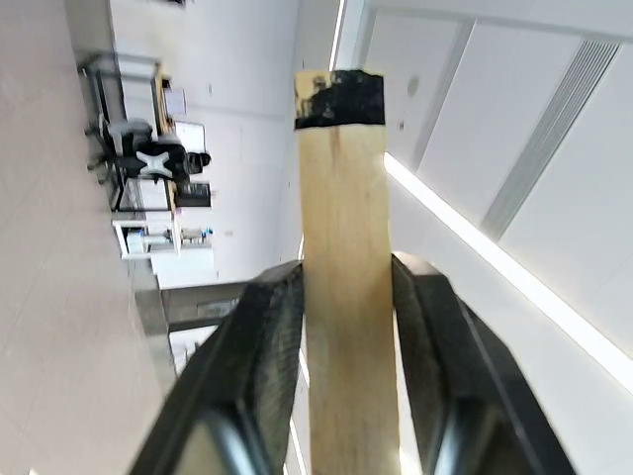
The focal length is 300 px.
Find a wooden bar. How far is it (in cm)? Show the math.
Pixel: (339, 124)
Edges: (304, 275), (389, 271)
Size in the image = √((389 − 304)² + (275 − 271)²) = 85 px
Real size ≈ 2.5 cm
Distance = focal length × real size / size in the image = 300 × 2.5 / 85 = 8.8 cm
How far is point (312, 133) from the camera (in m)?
0.089
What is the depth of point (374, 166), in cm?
8.9
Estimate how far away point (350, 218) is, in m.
0.089
